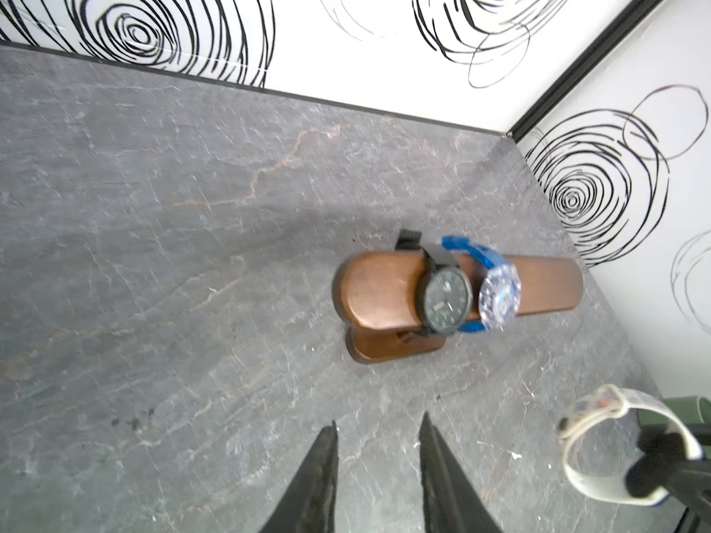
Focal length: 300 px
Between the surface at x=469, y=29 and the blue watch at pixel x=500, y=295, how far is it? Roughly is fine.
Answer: 485 millimeters.
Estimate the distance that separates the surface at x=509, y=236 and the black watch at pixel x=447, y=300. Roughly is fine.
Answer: 412 millimeters.
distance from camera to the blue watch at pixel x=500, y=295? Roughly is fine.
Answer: 197 millimeters.
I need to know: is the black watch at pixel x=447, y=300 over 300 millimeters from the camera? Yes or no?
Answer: No.
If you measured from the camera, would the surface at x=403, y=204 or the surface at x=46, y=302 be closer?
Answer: The surface at x=46, y=302.
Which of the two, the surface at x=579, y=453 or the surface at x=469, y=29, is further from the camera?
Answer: The surface at x=469, y=29.
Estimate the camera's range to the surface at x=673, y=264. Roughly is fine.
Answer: 518 millimeters.
